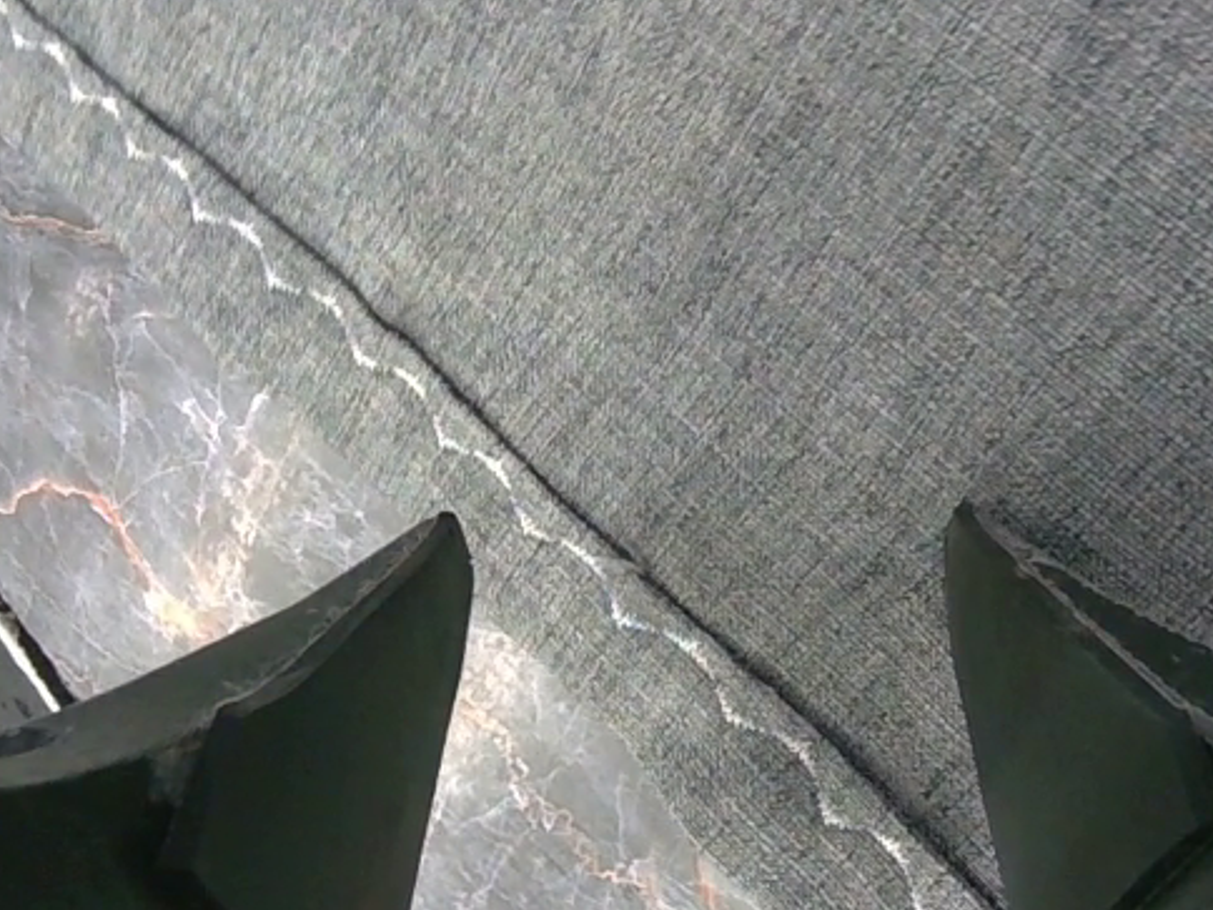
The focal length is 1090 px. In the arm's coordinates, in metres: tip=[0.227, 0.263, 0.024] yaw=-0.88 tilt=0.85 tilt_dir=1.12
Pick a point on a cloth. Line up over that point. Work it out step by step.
Cloth: at (1141, 174)
Where the gripper would land: (763, 510)
Offset right in the image ≈ 0.053 m
Offset up in the image ≈ 0.048 m
Image right, in the arm's axes = (cos(yaw), sin(yaw)) = (cos(-0.88), sin(-0.88)) = (0.637, -0.771)
Image up, in the arm's axes = (-sin(yaw), cos(yaw)) = (0.771, 0.637)
Move = offset right · image right + offset up · image up = 0.053 · (0.637, -0.771) + 0.048 · (0.771, 0.637) = (0.071, -0.010) m
New position = tip + move = (0.227, 0.263) + (0.071, -0.010) = (0.298, 0.253) m
Length of the move = √(0.071² + (-0.010)²) = 0.072 m
Already lined up (within 0.02 m)? 0.072 ≥ 0.02, so no
